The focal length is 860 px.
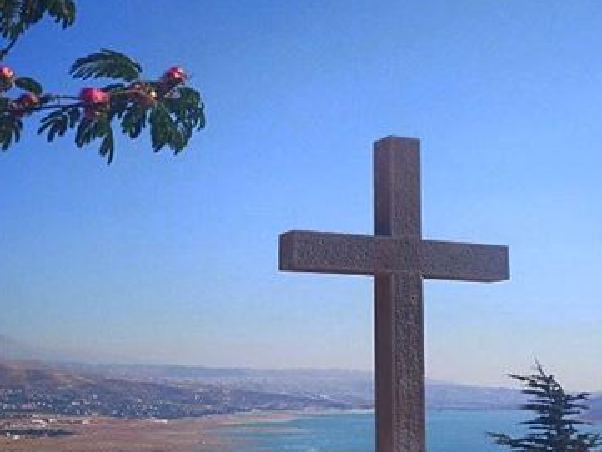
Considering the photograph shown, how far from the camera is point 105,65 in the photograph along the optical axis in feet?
14.6

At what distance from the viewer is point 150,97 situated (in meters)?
4.19

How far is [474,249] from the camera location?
799 centimetres

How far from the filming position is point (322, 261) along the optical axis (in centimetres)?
733

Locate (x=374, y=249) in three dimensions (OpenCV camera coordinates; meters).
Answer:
(0.66, 0.20, 7.59)

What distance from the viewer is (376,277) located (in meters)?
7.73

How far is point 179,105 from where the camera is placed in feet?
14.0

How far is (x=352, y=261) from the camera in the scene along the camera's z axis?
7487mm

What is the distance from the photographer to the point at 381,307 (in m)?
7.74

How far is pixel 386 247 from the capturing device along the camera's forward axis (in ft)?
25.1

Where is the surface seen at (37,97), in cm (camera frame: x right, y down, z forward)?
(-125, -62, 415)

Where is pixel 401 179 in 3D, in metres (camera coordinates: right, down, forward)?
(0.93, -0.44, 7.85)

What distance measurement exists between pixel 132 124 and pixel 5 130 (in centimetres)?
60
